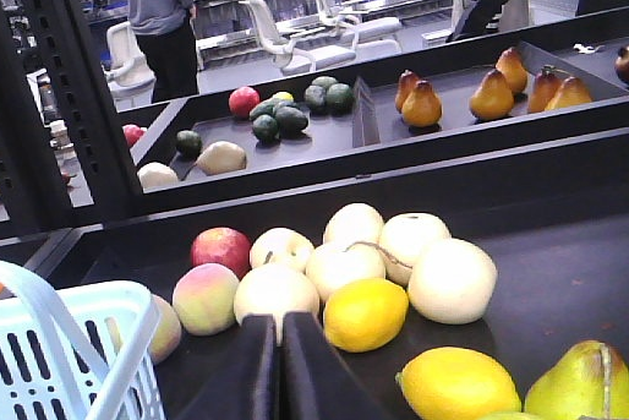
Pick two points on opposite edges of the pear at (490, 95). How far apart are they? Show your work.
Physical size ~ 7.0 cm
Endpoints: (478, 87), (511, 109)
Apparent size = sqrt((511 - 478)**2 + (109 - 87)**2) = 40 px
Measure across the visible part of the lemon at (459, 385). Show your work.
Physical size ~ 7.2 cm
Endpoints: (412, 406), (503, 367)
Apparent size = sqrt((503 - 412)**2 + (406 - 367)**2) = 99 px
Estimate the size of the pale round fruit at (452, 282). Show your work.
Physical size ~ 8.0 cm
Endpoints: (439, 321), (466, 241)
Apparent size = sqrt((466 - 439)**2 + (321 - 241)**2) = 84 px
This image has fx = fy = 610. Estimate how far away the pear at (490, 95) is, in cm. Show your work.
Depth = focal length * physical size / apparent size = 610 * 7.0 / 40 = 106.8 cm
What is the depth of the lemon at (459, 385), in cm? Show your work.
Depth = focal length * physical size / apparent size = 610 * 7.2 / 99 = 44.4 cm
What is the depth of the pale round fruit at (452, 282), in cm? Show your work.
Depth = focal length * physical size / apparent size = 610 * 8.0 / 84 = 58.1 cm
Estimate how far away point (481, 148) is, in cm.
87.7
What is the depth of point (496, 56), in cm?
149.5
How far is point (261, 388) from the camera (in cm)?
8.8
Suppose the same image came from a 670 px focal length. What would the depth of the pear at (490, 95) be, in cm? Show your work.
Depth = focal length * physical size / apparent size = 670 * 7.0 / 40 = 117.2 cm
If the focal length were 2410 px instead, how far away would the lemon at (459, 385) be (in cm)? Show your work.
Depth = focal length * physical size / apparent size = 2410 * 7.2 / 99 = 175.3 cm
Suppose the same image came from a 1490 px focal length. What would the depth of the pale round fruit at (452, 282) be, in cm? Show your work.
Depth = focal length * physical size / apparent size = 1490 * 8.0 / 84 = 141.9 cm
